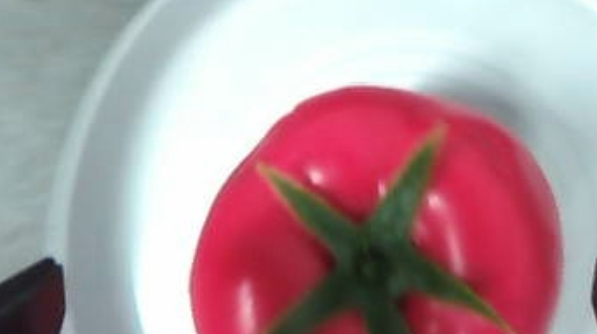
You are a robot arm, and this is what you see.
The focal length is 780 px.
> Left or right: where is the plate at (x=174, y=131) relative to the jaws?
left
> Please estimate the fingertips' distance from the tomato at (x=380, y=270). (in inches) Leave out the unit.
1.0
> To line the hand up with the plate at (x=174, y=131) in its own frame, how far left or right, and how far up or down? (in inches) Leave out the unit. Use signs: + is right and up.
(-1.8, -0.8)
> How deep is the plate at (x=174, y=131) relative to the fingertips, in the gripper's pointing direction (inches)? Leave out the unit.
4.1
